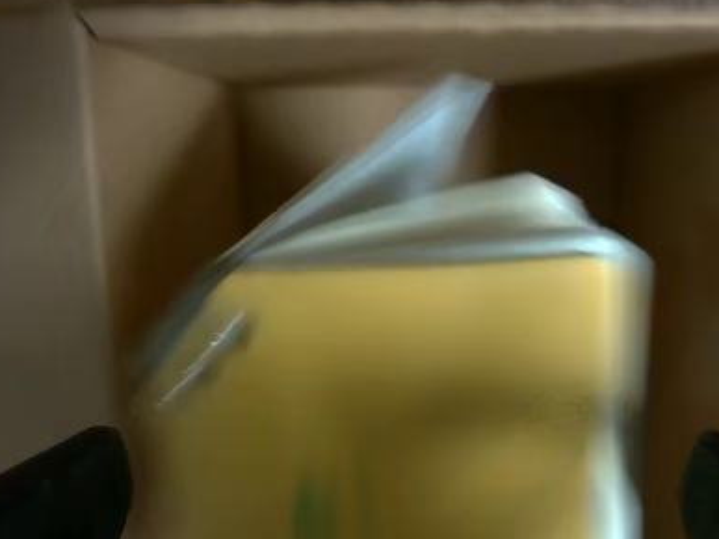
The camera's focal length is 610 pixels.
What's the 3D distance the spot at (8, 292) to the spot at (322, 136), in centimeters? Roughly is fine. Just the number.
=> 11
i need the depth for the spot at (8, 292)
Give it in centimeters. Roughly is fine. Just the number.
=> 13
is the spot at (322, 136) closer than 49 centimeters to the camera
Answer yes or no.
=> Yes.
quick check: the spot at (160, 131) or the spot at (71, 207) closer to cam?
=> spot at (71, 207)
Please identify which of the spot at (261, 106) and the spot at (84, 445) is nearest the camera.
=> spot at (84, 445)
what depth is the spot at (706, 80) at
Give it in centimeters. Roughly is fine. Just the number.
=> 15
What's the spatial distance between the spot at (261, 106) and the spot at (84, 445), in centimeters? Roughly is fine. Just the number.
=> 14
